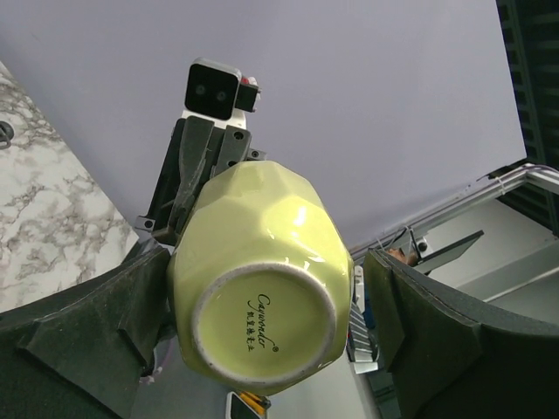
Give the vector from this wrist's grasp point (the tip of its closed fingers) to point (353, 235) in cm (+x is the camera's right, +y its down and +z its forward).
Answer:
(19.3, 3.8, 75.3)

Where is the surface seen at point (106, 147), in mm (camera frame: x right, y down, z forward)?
(-404, -151, 783)

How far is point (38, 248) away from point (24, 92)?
0.36 m

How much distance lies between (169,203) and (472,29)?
0.77 m

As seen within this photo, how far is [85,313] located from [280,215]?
6.5 cm

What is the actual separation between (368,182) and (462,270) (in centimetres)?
278.5

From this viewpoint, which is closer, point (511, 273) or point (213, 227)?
point (213, 227)

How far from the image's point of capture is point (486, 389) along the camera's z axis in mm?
64

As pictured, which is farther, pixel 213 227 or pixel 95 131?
pixel 95 131

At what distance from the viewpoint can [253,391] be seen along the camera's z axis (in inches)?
4.99

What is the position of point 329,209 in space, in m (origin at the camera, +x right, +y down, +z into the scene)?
(0.120, -0.010, 0.870)

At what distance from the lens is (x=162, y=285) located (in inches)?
5.48

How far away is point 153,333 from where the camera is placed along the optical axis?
13.0 cm

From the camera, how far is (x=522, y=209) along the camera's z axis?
131.13 inches

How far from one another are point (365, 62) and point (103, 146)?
61.6cm

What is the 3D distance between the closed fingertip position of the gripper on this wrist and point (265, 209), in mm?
35

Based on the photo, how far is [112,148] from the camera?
0.78 metres

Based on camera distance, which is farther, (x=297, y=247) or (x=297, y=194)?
(x=297, y=194)

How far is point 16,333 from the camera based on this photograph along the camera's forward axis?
64mm

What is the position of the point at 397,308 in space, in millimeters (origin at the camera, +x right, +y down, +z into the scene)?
(38, 31, 111)

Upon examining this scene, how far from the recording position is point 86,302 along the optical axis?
0.09 metres

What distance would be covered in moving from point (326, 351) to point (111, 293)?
7.3cm

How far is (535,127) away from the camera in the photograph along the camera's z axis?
2.56 metres

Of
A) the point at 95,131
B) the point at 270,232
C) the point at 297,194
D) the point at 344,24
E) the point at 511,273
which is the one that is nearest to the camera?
the point at 270,232

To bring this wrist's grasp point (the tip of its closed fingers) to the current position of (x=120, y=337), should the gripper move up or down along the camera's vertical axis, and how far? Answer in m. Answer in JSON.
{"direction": "down", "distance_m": 0.019}

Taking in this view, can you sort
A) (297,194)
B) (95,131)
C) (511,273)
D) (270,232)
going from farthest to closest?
(511,273) > (95,131) > (297,194) > (270,232)

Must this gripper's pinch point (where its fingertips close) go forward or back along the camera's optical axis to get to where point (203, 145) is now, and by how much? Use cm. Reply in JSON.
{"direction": "forward", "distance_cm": 10.8}
